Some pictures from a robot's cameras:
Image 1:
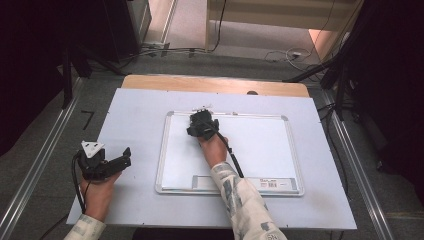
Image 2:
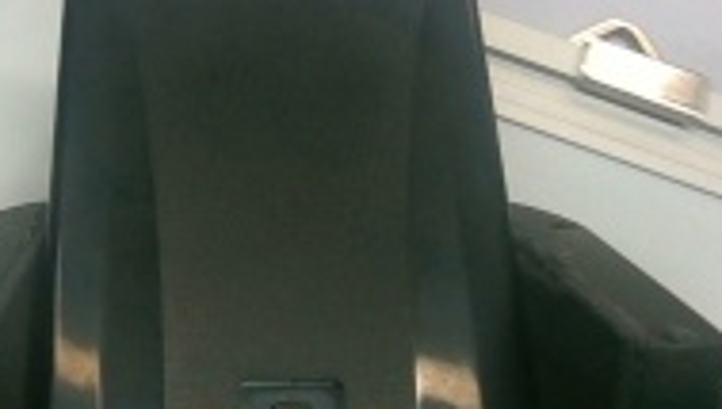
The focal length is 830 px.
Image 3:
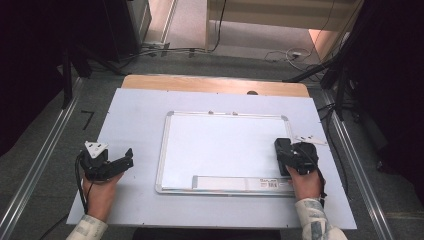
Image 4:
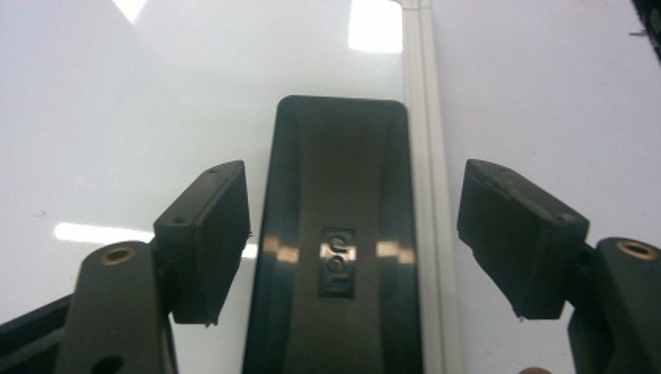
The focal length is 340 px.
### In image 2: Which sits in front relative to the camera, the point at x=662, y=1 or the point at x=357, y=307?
The point at x=357, y=307.

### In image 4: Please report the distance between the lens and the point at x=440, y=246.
0.138 m.

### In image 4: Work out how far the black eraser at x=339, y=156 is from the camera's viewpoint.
0.122 m.

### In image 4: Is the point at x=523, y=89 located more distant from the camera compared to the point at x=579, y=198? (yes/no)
Yes.

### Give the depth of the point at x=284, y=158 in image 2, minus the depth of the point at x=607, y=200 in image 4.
-0.077 m.

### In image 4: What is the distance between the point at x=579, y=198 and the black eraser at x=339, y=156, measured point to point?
0.125 m.

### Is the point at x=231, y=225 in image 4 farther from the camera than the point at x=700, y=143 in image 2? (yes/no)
No.

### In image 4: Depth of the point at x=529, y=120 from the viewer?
0.183 m.

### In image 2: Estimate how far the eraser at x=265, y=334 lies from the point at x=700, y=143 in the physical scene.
0.089 m.

